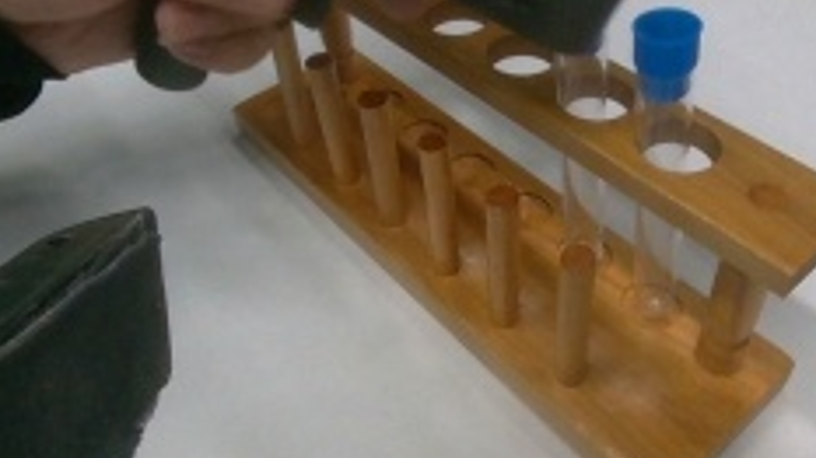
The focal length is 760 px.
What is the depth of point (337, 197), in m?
0.297
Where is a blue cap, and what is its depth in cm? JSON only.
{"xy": [667, 29], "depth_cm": 18.2}
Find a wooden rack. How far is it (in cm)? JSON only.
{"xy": [646, 386], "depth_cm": 23.2}
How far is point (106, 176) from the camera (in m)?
0.335
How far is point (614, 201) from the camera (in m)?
0.313
